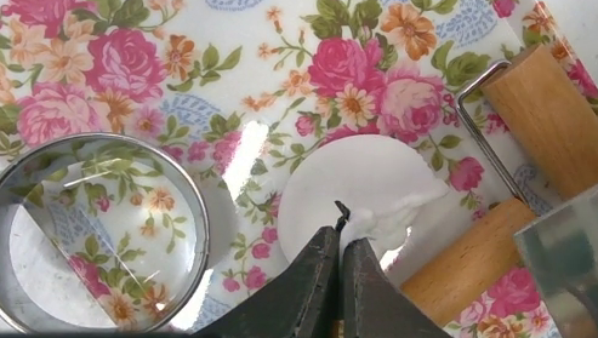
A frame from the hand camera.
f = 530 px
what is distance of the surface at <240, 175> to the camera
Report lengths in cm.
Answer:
22.1
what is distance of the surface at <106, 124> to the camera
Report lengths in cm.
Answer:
22.0
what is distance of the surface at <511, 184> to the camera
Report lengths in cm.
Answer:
22.1
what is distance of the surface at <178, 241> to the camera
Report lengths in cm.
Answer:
22.1
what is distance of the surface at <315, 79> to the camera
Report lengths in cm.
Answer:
22.1
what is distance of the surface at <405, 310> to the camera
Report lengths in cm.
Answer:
8.7
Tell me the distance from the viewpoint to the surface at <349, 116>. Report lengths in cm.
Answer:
22.2
